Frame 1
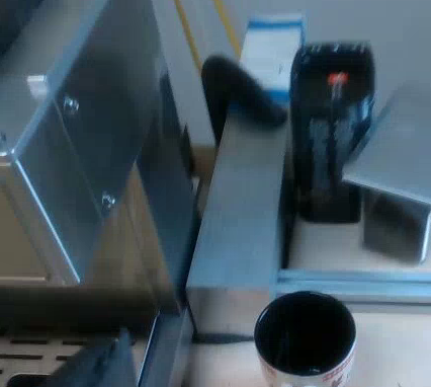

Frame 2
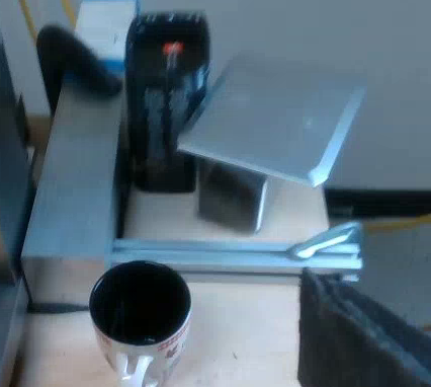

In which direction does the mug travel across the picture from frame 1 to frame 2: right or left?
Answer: left
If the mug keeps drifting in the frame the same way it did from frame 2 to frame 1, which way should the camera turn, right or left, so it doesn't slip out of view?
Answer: right
